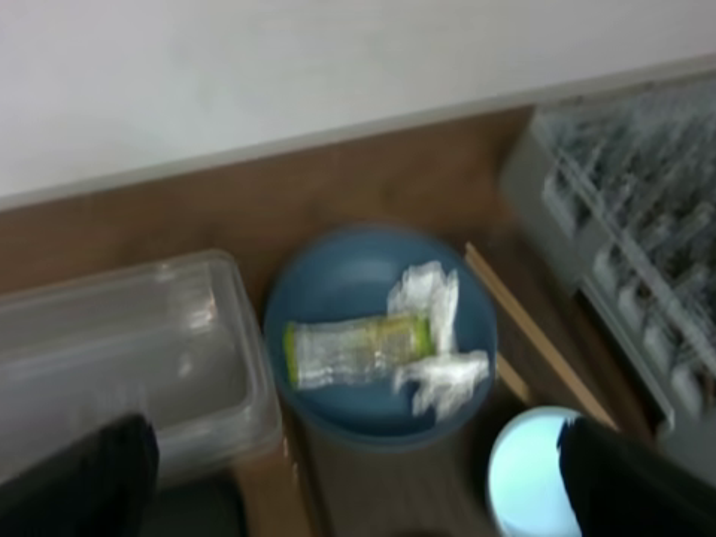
the large dark blue plate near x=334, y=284 distance from viewpoint (inches) ... 18.8
the large dark blue plate L-R distance from jaws (inches) ... 0.9 to the left
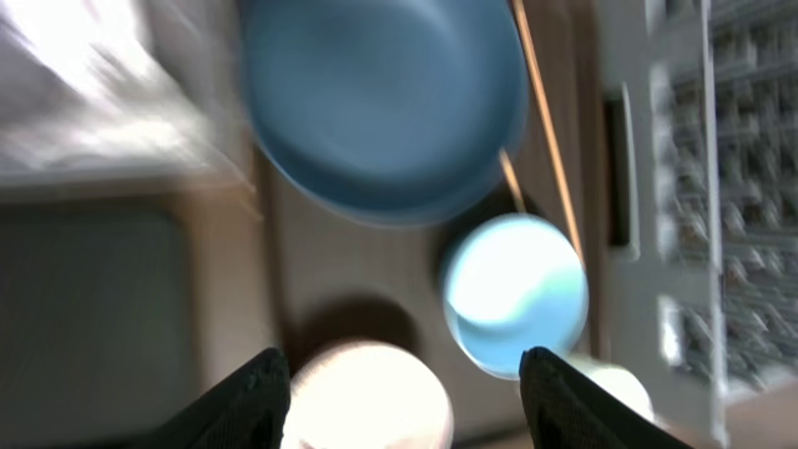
the large dark blue plate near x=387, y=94 distance from viewpoint (inches) ... 12.5
the large dark blue plate L-R distance from jaws (inches) ... 0.5 to the left
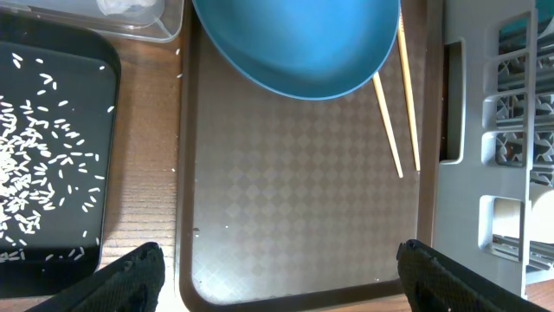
the brown serving tray near x=300, y=211 distance from viewpoint (inches) ... 11.7
the brown serving tray near x=300, y=211 L-R distance from jaws (inches) ... 0.9 to the right
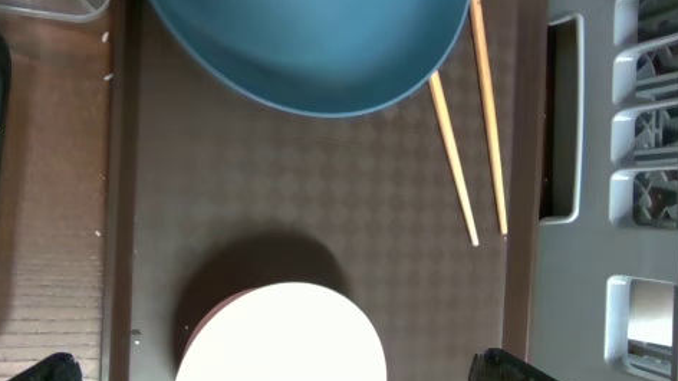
the brown serving tray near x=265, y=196 distance from viewpoint (inches) ... 11.2
the brown serving tray L-R distance from jaws (inches) ... 0.2 to the left
